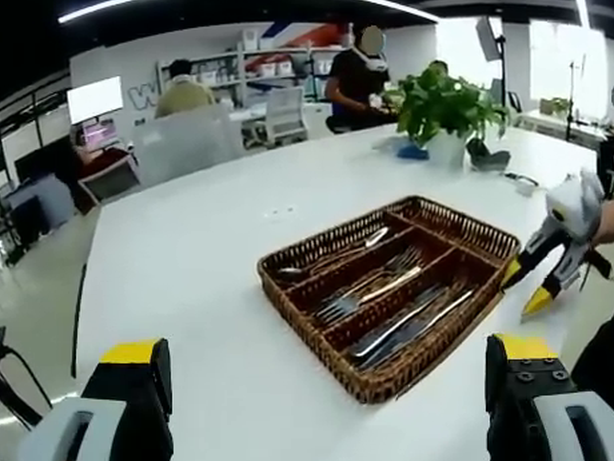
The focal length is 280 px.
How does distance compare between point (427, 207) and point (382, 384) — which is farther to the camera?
point (427, 207)

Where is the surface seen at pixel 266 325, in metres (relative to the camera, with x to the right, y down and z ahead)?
(-0.055, 0.126, 0.359)

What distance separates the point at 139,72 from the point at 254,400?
5280mm

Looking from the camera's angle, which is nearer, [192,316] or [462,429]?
[462,429]

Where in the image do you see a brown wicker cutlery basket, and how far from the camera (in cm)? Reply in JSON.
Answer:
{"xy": [311, 330], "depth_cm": 28.7}

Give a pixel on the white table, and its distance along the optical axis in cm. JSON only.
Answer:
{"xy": [196, 267], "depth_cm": 48.6}

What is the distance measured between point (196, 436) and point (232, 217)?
50.5 cm

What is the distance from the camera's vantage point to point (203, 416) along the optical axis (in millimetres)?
239

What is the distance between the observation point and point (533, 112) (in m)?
2.676

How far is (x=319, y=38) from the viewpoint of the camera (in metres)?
4.889

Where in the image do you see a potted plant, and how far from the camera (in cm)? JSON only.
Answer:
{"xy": [441, 106], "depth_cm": 70.6}

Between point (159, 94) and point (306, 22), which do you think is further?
point (306, 22)

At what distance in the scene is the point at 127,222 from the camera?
0.690 m

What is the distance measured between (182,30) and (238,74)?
1417mm

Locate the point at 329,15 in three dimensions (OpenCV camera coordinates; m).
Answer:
(0.416, -4.424, 4.574)

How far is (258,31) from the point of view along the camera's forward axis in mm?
4315

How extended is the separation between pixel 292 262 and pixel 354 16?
20.842ft

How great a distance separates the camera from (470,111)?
0.644 m

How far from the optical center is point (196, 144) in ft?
3.628

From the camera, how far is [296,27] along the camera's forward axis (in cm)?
459.3
